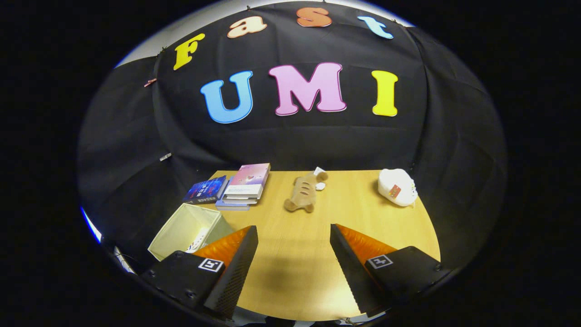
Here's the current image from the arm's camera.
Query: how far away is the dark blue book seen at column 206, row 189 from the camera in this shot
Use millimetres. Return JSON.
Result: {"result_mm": 643}
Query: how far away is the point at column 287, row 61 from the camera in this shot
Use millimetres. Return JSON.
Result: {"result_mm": 519}
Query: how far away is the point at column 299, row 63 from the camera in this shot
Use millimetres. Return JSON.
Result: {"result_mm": 524}
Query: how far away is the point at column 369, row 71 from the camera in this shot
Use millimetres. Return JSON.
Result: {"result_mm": 494}
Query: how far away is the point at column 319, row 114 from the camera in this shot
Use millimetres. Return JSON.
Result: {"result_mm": 672}
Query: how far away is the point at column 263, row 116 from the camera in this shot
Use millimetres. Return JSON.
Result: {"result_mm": 710}
